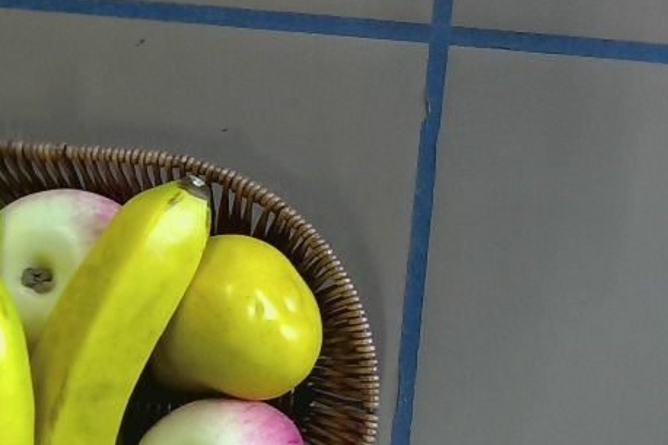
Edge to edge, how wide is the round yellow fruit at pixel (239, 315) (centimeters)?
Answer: Best guess: 6.5 centimeters.
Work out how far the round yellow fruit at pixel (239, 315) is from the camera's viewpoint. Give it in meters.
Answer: Somewhere near 0.282 meters.
